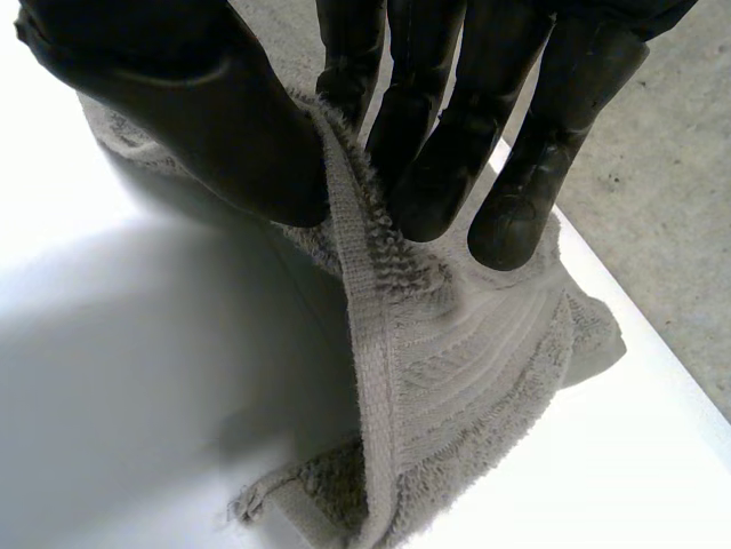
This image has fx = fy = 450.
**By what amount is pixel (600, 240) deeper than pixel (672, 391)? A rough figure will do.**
10cm

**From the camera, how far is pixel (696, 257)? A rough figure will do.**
55cm

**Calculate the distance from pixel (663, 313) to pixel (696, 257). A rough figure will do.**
8cm

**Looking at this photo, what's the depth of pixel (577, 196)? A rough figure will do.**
62cm

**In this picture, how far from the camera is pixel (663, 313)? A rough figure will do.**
58cm

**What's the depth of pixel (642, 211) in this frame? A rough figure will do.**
57cm

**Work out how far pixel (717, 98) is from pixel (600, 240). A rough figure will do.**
20cm

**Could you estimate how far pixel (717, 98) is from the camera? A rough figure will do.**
51cm

